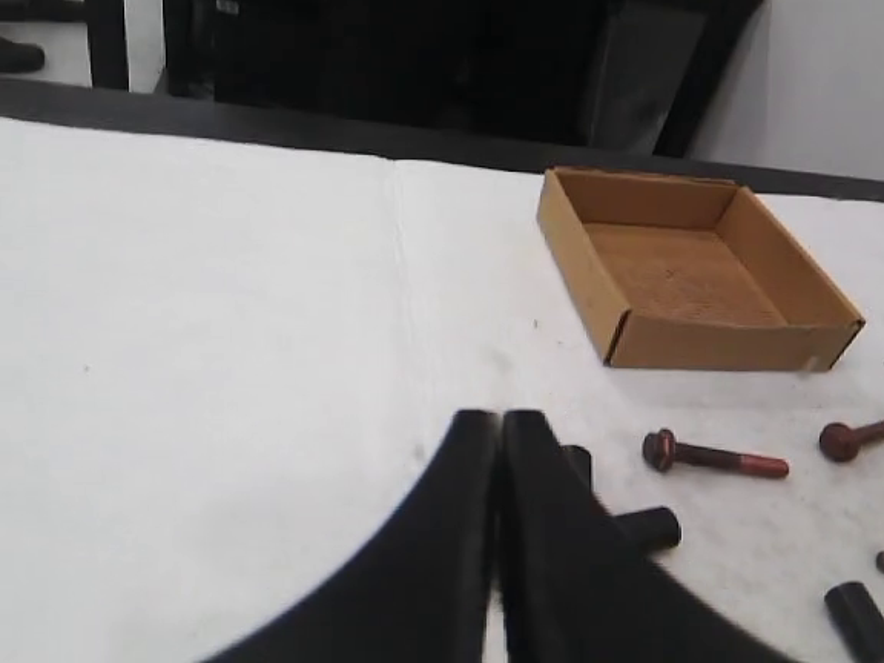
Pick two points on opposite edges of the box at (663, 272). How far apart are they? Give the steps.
Real size ≈ 16.9 cm
Edge pixels: (558, 265), (836, 286)
Size in the image = √((836 - 558)² + (286 - 265)²) = 279 px
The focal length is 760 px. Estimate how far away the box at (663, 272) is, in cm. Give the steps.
Depth = focal length · real size / size in the image = 760 · 16.9 / 279 = 46.0 cm
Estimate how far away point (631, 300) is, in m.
0.472
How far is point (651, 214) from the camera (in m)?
0.552
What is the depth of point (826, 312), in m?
0.462
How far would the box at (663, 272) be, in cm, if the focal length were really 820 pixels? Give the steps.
Depth = focal length · real size / size in the image = 820 · 16.9 / 279 = 49.7 cm
